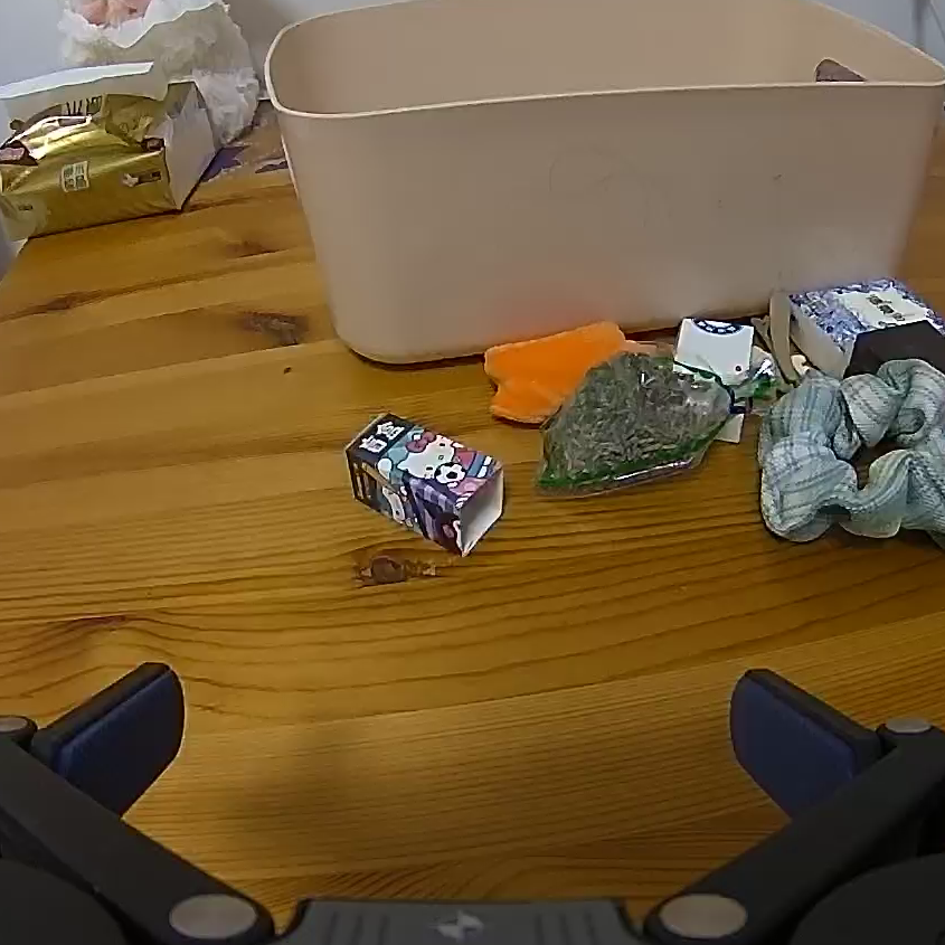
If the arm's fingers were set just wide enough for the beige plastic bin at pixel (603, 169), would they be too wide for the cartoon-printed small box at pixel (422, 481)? yes
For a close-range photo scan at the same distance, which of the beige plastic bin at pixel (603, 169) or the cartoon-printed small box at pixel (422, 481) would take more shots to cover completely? the beige plastic bin
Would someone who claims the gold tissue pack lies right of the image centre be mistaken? yes
